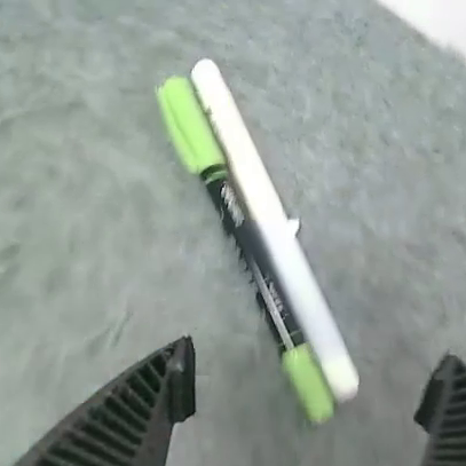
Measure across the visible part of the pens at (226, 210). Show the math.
Physical span ≈ 14.8 cm
Edge pixels: (167, 82), (324, 419)
Span in pixels = √((324 − 167)² + (419 − 82)²) = 372 px
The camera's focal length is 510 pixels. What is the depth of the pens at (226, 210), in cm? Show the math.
Depth = focal length × physical span / span in pixels = 510 × 14.8 / 372 = 20.3 cm
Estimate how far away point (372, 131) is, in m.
0.249
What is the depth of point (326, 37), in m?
0.259
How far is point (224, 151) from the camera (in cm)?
21.5
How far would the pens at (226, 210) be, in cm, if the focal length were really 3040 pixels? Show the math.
Depth = focal length × physical span / span in pixels = 3040 × 14.8 / 372 = 120.9 cm
